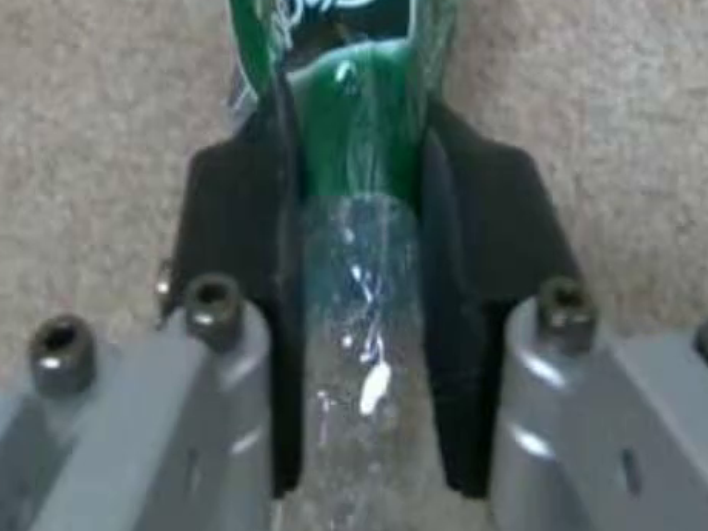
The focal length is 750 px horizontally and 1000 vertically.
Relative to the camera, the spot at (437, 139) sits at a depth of 113 millimetres.
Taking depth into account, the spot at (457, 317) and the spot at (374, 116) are 30 millimetres apart.
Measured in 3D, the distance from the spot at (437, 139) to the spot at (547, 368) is 38 millimetres.
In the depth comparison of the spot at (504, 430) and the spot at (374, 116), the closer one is the spot at (504, 430).
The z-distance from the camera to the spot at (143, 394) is 71 millimetres.
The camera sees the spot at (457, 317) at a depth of 93 millimetres.
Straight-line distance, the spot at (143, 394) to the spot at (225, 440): 13 millimetres.
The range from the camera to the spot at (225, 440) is 82 millimetres.
